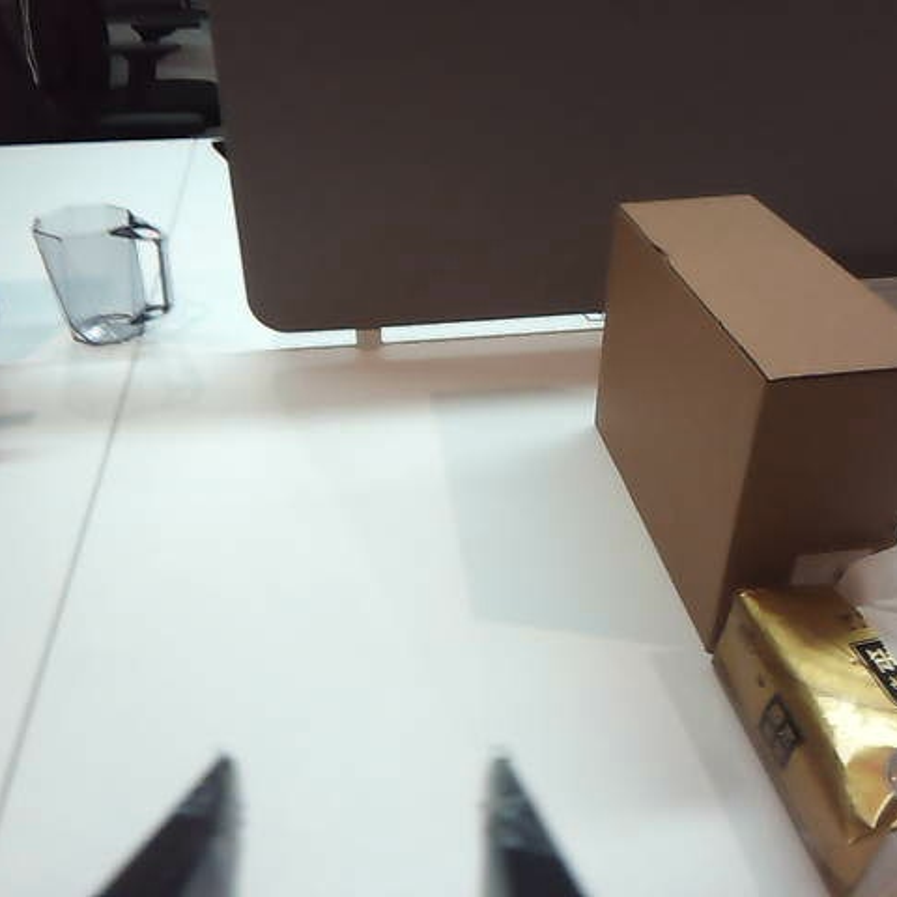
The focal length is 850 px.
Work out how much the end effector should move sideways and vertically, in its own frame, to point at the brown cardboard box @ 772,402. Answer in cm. 15.0 cm to the right / 8.3 cm down.
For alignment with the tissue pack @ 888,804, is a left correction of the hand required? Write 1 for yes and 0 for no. 0
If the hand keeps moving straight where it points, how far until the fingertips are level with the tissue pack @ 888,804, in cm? 15.7 cm.
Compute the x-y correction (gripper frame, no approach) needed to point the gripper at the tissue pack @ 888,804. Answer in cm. 17.8 cm to the right / 19.8 cm down.
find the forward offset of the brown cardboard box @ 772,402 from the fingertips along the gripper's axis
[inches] 10.8 in.
